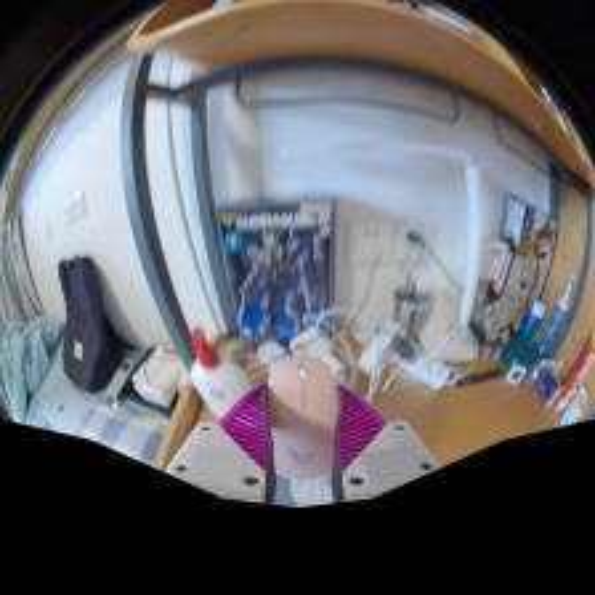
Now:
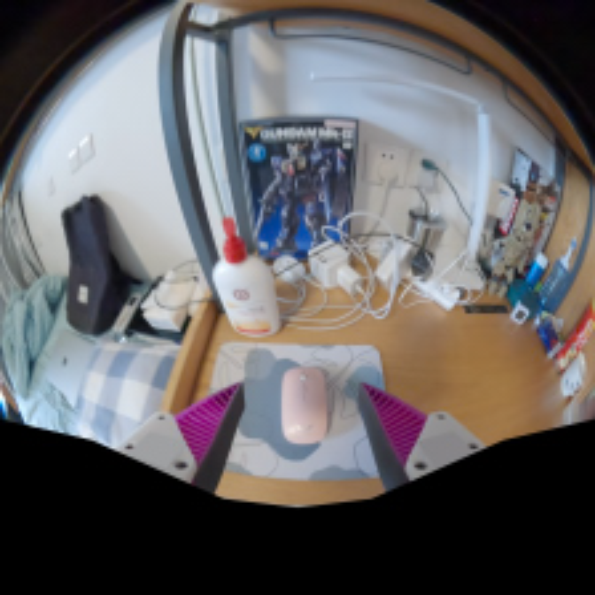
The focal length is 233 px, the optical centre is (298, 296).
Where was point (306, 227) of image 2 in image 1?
[288, 315]
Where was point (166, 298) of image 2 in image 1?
[154, 375]
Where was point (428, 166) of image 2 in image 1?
[415, 238]
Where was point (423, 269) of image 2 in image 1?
[409, 355]
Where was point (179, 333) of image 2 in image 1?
[168, 409]
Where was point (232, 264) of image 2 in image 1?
[206, 368]
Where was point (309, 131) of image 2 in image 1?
[285, 218]
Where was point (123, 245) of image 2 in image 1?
[116, 311]
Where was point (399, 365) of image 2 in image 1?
hidden
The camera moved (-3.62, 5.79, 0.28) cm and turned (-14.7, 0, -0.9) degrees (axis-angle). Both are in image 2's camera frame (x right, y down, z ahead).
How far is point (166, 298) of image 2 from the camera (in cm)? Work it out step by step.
Match in image 1: (154, 375)
Lens distortion: too large to triangulate
Estimated depth ≈ 50.5 cm
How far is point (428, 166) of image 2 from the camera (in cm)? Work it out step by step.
Match in image 1: (415, 238)
Lens distortion: too large to triangulate
Estimated depth ≈ 35.9 cm
